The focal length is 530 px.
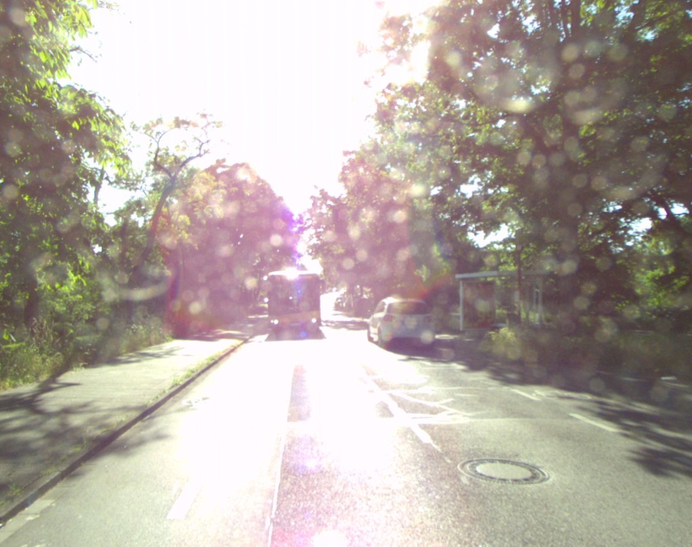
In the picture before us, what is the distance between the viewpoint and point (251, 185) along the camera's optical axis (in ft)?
140

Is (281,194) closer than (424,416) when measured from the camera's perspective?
No

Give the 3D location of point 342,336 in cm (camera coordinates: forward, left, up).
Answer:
(2295, 29, -275)

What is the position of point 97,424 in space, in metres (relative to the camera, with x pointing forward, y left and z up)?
(6.80, 3.38, -2.03)

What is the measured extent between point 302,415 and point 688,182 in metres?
17.9

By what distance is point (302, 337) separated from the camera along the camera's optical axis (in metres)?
22.7

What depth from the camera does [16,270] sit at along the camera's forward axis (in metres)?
10.8

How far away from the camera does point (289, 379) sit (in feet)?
36.5

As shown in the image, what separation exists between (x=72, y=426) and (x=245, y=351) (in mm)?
10356

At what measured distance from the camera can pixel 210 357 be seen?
14579 millimetres

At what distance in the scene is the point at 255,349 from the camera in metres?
17.9

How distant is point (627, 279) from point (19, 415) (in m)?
30.7

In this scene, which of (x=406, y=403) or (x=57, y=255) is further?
(x=57, y=255)

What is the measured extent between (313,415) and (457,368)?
5.93 m

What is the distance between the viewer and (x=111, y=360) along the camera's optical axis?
528 inches

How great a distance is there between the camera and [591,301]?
1408 inches

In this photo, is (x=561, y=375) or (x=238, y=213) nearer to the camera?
(x=561, y=375)

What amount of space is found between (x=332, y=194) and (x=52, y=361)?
39.3 metres

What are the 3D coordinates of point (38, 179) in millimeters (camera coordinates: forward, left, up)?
(8041, 4856, 1457)

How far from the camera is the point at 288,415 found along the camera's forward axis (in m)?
7.60

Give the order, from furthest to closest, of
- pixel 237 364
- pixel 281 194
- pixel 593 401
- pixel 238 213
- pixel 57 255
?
pixel 281 194
pixel 238 213
pixel 237 364
pixel 57 255
pixel 593 401

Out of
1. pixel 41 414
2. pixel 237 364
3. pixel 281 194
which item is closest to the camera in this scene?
pixel 41 414

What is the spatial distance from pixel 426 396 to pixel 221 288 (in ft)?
111
